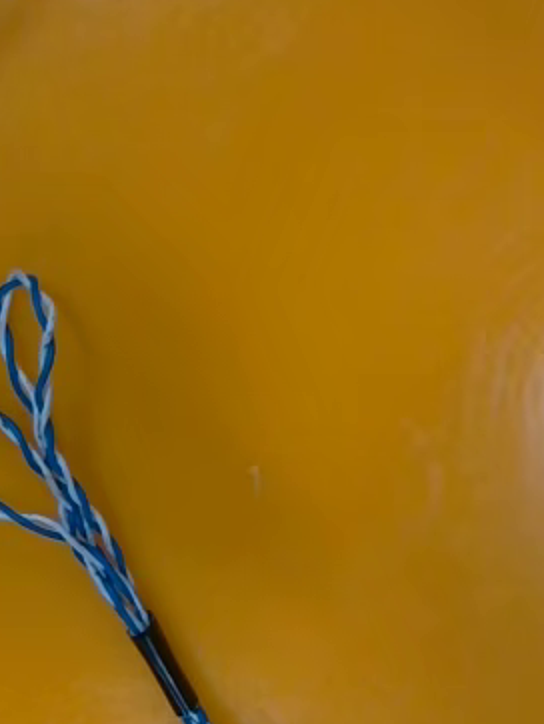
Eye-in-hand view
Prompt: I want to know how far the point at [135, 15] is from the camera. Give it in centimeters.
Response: roughly 11.9 cm

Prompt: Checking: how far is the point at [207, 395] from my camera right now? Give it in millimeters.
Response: roughly 132 mm

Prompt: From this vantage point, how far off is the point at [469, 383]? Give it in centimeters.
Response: roughly 13.2 cm

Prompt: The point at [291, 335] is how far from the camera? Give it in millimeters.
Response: roughly 130 mm

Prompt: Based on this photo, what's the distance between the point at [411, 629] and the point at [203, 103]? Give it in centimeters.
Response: roughly 9.8 cm

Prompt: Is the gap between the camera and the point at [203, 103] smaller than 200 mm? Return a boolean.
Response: true

